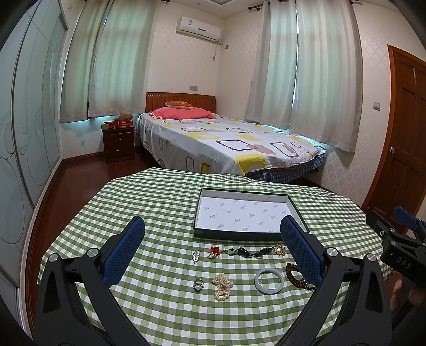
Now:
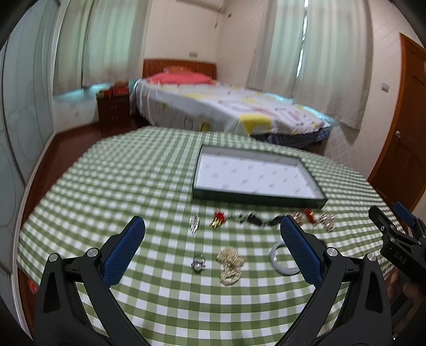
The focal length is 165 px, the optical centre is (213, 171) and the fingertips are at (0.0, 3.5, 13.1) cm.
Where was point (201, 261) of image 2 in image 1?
[201, 284]
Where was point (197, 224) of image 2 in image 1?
[198, 256]
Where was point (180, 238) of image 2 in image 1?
[184, 267]
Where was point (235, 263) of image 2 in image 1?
[226, 285]
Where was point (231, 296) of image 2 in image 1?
[223, 308]
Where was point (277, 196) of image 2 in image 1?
[265, 232]
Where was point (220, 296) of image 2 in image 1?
[215, 308]
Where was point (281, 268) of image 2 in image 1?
[263, 289]
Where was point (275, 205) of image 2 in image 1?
[262, 240]
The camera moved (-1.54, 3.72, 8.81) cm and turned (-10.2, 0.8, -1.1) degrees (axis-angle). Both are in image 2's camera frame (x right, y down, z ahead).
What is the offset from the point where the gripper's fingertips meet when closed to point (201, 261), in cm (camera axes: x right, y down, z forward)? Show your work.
Same point in image 1: (201, 284)
Lens distortion: too large to triangulate
Depth by eye: about 22.4 cm
Right of the camera: about -1.7 cm
Down from the camera: about 13.8 cm
Offset = (right, down, depth) - fingertips = (-1.7, 13.8, 22.4) - (0.0, 3.5, 13.1) = (-1.7, 10.3, 9.3) cm
Would the fingertips close on that exact spot? no
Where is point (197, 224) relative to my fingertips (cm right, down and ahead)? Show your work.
Same point in image 1: (198, 256)
Lens distortion: too large to triangulate
Depth by eye: about 28.3 cm
Right of the camera: about -2.8 cm
Down from the camera: about 9.4 cm
Offset = (right, down, depth) - fingertips = (-2.8, 9.4, 28.3) - (0.0, 3.5, 13.1) = (-2.8, 5.9, 15.2) cm
Would the fingertips close on that exact spot? no
